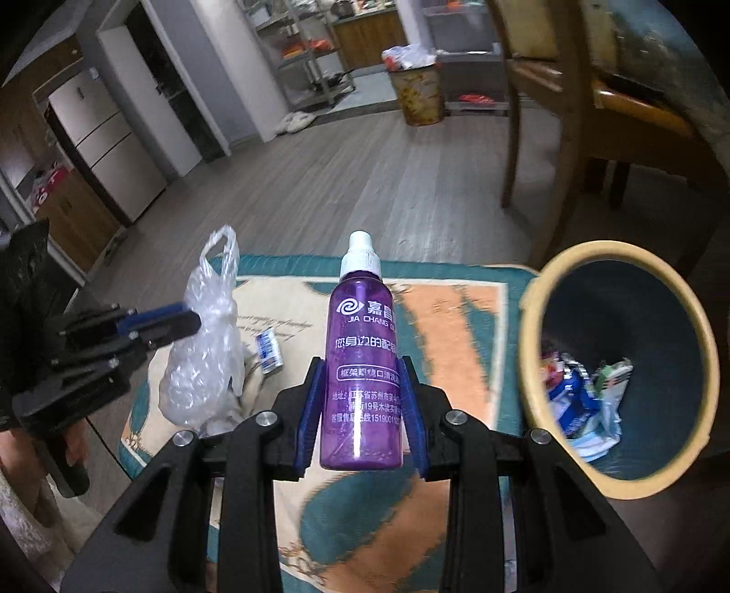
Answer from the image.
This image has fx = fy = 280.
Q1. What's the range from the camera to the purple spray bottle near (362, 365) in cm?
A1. The depth is 10.4 centimeters.

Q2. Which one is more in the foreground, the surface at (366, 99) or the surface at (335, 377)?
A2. The surface at (335, 377) sits closer.

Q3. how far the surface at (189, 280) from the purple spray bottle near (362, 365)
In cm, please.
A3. roughly 15.2 centimeters

